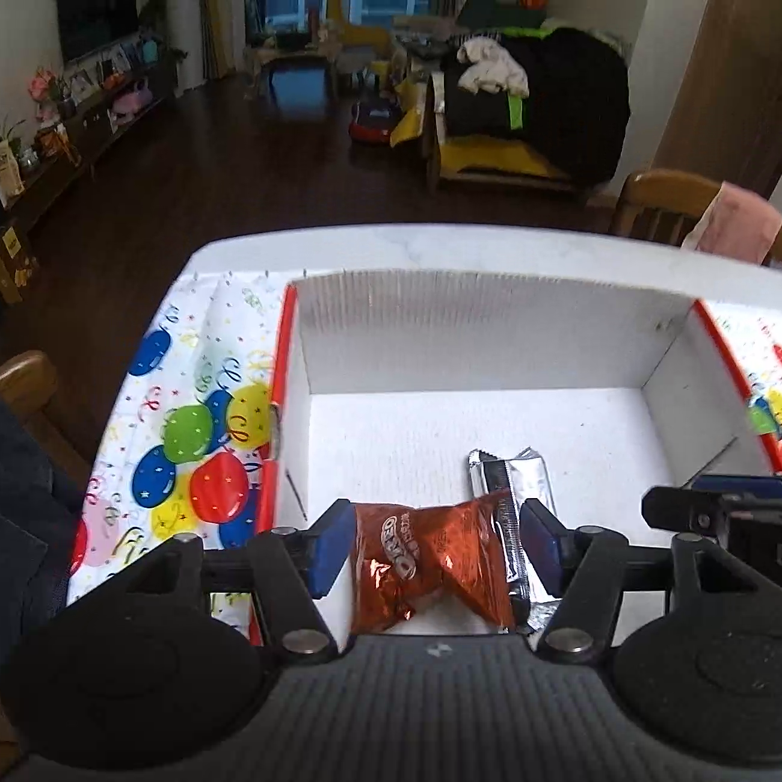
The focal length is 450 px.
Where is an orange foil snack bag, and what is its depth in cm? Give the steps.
Pixel: (411, 555)
Edges: (353, 565), (504, 560)
Size in the image = sqrt((504 - 353)**2 + (565 - 560)**2) = 151 px
Actual size ~ 8.0 cm
Distance = focal length * actual size / size in the image = 450 * 8.0 / 151 = 23.8 cm
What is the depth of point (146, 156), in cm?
208.9
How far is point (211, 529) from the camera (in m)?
0.257
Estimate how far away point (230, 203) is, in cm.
175.9
